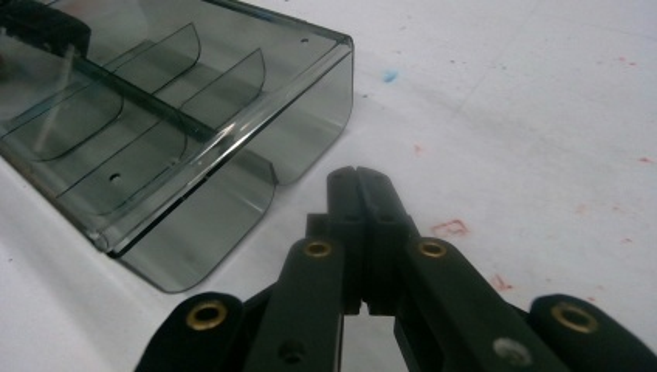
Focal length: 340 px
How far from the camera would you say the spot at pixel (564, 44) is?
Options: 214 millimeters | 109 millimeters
214 millimeters
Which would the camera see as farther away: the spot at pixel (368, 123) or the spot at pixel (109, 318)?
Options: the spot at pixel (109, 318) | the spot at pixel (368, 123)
the spot at pixel (368, 123)
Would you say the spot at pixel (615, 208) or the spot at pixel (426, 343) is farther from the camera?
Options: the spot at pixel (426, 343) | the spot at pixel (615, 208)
the spot at pixel (615, 208)
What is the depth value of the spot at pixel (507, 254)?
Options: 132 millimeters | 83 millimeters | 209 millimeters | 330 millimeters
132 millimeters
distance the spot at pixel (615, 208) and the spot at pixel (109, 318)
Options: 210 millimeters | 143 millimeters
210 millimeters
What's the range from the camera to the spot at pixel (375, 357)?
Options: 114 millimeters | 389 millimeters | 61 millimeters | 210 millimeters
114 millimeters
